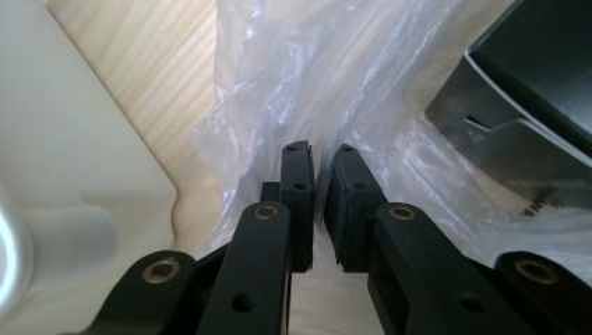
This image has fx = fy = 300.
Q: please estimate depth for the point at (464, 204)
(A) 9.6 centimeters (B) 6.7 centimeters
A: A
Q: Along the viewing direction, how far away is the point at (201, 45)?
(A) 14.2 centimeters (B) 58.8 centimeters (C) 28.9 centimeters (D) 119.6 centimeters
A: A
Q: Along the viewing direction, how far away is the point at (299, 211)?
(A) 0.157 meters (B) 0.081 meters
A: B
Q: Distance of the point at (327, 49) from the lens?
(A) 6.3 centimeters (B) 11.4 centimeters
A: B
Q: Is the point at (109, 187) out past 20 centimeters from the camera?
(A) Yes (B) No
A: B
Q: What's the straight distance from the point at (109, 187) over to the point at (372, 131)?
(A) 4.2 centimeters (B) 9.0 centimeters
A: B
